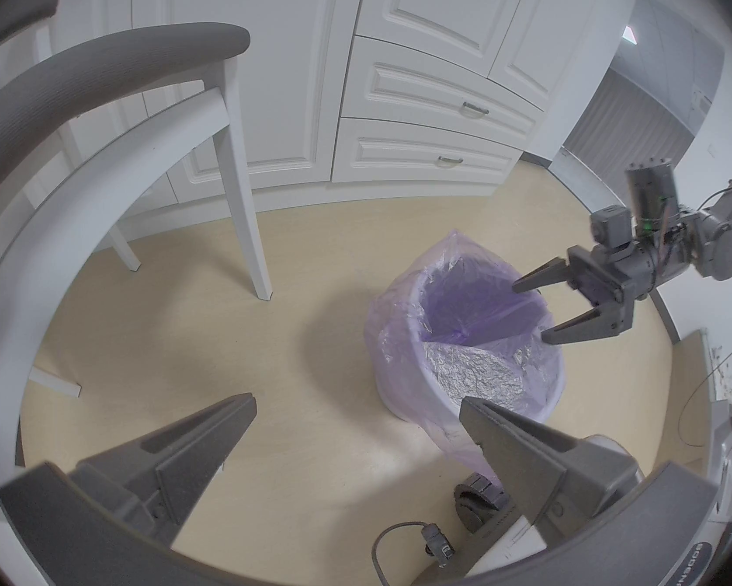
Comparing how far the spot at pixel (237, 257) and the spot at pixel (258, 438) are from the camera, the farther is the spot at pixel (237, 257).
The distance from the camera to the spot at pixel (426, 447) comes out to 14.4 inches.
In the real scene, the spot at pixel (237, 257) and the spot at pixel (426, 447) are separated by 22.8 inches, point to point.
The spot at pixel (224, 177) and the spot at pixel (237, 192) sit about 0.9 inches from each other.
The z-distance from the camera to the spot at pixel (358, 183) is 25.1 inches.
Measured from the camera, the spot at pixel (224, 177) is 8.6 inches away.
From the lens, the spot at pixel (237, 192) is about 9.3 inches away.
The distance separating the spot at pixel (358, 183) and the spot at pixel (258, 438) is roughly 26.5 inches.
